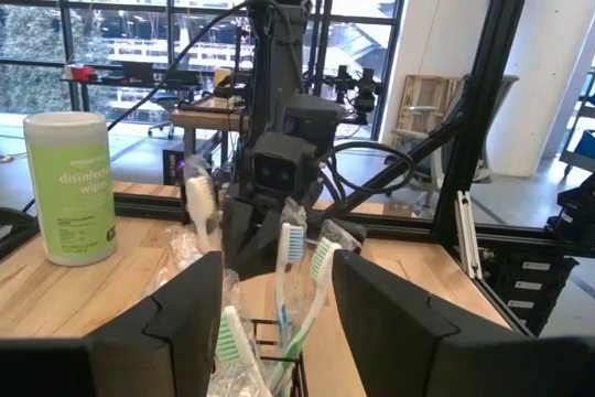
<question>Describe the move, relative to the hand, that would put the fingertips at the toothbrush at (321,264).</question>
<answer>Move the gripper 36 mm to the right, 61 mm down and 107 mm forward.</answer>
